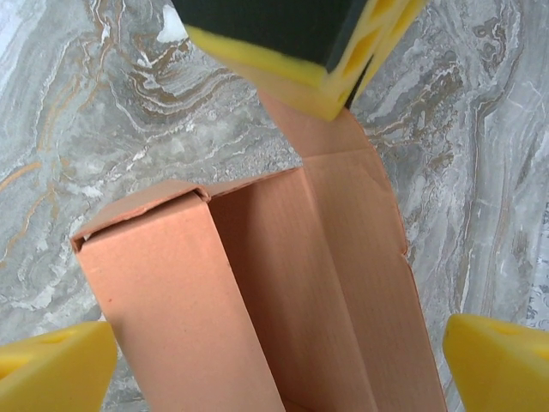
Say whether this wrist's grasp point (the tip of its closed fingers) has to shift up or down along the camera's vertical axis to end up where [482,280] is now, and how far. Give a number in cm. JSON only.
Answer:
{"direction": "down", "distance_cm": 3.8}

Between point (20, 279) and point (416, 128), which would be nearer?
point (20, 279)

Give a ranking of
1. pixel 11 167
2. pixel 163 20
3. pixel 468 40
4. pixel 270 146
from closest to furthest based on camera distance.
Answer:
1. pixel 11 167
2. pixel 163 20
3. pixel 270 146
4. pixel 468 40

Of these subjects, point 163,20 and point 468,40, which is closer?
point 163,20

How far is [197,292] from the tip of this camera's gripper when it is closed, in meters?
0.028

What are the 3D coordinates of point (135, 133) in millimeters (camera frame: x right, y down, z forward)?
(-79, -41, 188)

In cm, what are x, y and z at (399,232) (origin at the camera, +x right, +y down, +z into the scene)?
(3.6, 0.8, 9.8)

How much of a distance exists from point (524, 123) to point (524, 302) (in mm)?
194

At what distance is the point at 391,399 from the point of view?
4.63 inches

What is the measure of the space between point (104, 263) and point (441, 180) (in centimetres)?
28.4

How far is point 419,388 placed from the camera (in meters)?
0.111

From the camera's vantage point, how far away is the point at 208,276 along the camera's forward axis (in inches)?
4.06

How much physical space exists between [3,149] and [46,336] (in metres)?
0.127

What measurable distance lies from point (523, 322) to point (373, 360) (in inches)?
14.00

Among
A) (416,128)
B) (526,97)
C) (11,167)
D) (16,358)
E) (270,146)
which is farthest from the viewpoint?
(526,97)

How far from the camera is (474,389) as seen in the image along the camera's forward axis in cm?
8.2

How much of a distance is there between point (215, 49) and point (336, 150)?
4.8cm

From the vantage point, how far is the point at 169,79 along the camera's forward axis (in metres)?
0.193

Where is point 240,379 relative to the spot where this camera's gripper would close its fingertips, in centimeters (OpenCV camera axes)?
(-1.3, 2.2, 1.6)

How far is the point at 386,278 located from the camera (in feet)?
0.344

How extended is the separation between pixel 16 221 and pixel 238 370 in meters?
0.140

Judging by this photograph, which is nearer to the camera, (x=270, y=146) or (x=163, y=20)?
(x=163, y=20)

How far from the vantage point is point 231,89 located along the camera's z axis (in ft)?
0.688

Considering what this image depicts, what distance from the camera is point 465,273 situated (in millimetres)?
318

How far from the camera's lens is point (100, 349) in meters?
0.087

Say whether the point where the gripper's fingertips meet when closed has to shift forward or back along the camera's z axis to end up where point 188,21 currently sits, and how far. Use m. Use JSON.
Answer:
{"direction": "back", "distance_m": 0.025}

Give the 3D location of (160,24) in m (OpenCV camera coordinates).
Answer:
(-0.065, -0.104, 0.189)
